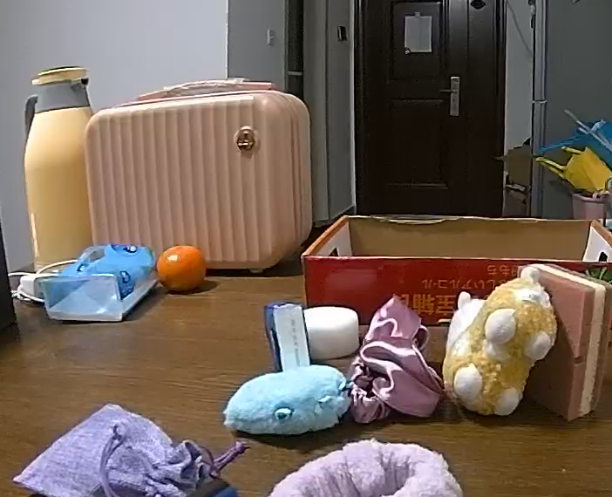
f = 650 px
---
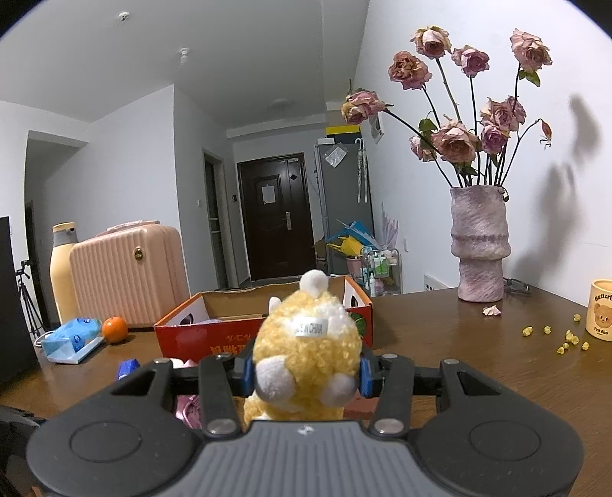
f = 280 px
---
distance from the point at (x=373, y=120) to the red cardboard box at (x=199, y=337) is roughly 2391 millimetres
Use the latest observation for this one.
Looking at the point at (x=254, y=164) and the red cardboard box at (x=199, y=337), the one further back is the point at (x=254, y=164).
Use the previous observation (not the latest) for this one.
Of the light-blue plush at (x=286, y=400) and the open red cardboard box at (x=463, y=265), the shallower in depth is the light-blue plush.
